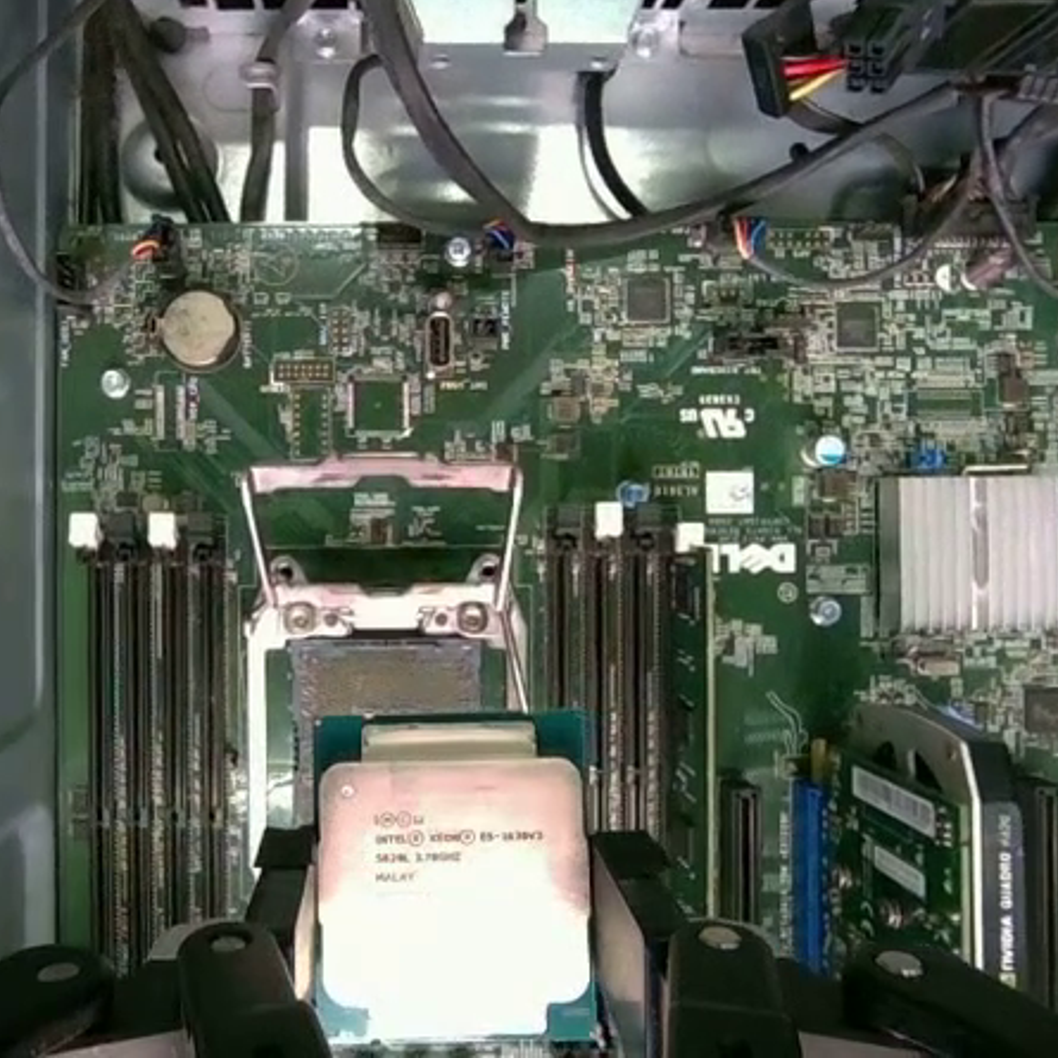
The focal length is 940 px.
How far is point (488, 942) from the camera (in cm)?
14.1
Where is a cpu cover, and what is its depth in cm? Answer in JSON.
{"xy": [381, 540], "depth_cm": 25.8}
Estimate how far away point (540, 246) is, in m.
0.246
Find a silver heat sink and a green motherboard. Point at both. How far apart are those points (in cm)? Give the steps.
Silver heat sink: at (971, 555), depth: about 24.7 cm
Green motherboard: at (355, 345), depth: about 25.9 cm
Offset in the image plane: about 17.3 cm
Depth offset = 25.9 - 24.7 = 1.2 cm
Straight-line distance = sqrt(offset in the image plane^2 + depth offset^2) = sqrt(17.3^2 + 1.2^2) = 17.3 cm
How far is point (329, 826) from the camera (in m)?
0.144
